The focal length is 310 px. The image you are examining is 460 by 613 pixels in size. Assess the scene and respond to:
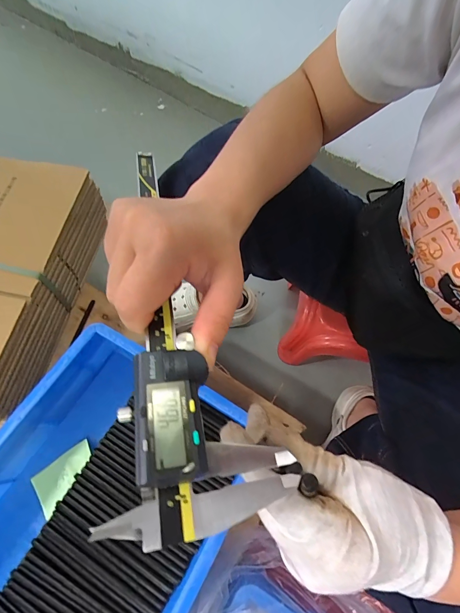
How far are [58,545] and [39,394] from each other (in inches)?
7.54

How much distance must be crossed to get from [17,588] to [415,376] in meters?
0.561

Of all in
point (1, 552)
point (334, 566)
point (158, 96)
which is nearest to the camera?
point (334, 566)

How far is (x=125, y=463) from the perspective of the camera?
0.412 m

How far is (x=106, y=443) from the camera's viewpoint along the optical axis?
1.365ft

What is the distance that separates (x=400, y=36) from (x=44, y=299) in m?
0.524

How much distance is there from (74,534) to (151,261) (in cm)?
42.5

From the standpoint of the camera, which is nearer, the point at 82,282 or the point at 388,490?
the point at 388,490

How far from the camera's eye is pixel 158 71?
42.51 inches

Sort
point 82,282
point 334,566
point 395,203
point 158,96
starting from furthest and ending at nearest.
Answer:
point 158,96 → point 82,282 → point 395,203 → point 334,566

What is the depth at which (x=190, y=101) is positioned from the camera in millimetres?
1022

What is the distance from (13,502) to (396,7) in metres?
0.701

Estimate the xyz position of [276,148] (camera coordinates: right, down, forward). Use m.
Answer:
(0.037, -0.127, 0.248)

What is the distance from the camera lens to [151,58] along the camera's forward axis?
1024 millimetres

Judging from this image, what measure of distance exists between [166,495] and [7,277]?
47.9 centimetres

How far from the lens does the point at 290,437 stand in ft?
0.582

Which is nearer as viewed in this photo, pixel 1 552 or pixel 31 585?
pixel 31 585

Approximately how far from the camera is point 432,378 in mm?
374

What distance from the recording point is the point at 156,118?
1.075 m

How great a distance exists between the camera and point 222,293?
0.559 ft

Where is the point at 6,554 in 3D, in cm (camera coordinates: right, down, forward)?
(-31.5, 34.9, 43.7)

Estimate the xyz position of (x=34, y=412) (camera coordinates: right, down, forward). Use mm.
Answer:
(-266, 144, 421)

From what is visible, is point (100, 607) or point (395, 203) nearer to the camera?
point (395, 203)
